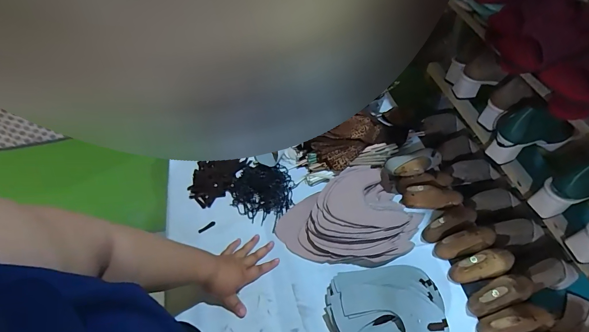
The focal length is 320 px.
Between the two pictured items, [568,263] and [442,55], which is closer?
[568,263]

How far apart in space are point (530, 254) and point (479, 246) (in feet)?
0.771

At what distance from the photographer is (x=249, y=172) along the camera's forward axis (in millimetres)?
840

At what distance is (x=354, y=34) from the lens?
837mm

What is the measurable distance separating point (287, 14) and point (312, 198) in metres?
0.540

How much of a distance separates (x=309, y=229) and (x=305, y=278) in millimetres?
105

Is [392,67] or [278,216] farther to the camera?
[392,67]

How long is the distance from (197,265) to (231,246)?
5.76 inches

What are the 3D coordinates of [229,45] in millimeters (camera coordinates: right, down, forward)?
(-213, -400, 1073)

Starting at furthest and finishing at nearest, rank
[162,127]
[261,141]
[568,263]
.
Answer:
[261,141]
[162,127]
[568,263]

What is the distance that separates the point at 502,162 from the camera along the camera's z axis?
0.640 meters

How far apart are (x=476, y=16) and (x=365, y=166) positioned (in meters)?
0.401

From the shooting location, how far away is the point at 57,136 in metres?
1.066

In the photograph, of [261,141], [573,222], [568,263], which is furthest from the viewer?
[261,141]

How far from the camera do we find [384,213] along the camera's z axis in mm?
691

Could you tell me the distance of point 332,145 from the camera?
0.809 metres

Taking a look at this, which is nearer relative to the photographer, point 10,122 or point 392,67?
point 392,67

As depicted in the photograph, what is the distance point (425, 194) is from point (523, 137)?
222mm

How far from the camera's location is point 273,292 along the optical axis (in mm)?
649

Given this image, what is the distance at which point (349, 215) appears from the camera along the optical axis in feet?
2.251

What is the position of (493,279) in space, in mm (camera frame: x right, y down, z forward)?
(394, 224, 599)

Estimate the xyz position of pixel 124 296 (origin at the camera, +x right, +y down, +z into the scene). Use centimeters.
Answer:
(-15.3, 11.8, 29.4)

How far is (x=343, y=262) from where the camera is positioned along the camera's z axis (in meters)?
0.661
